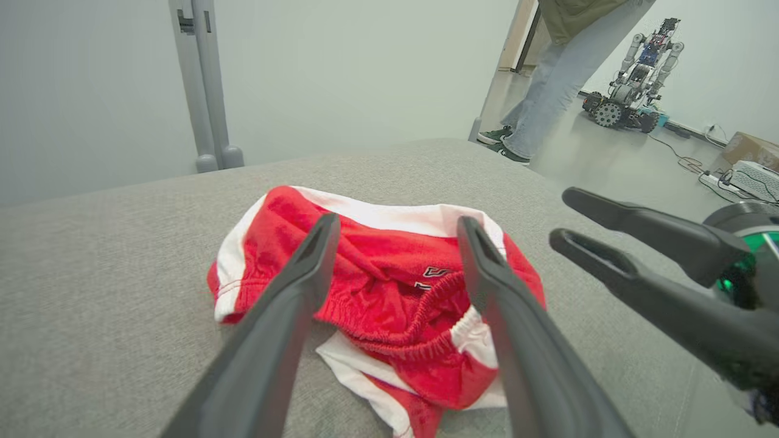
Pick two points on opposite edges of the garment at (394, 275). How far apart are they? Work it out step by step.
Actual span ≈ 13.3 cm
Opposite edges: (332, 371), (442, 203)
Span in the image = √((442 - 332)² + (371 - 203)²) = 201 px
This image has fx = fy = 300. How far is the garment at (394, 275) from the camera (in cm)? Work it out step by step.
Distance from the camera = focal length · actual span / span in the image = 300 · 13.3 / 201 = 19.9 cm
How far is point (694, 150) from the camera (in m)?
2.236
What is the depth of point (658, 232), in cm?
13.1
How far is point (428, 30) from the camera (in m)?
0.803
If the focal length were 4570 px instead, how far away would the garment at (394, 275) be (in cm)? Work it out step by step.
Distance from the camera = focal length · actual span / span in the image = 4570 · 13.3 / 201 = 302.4 cm
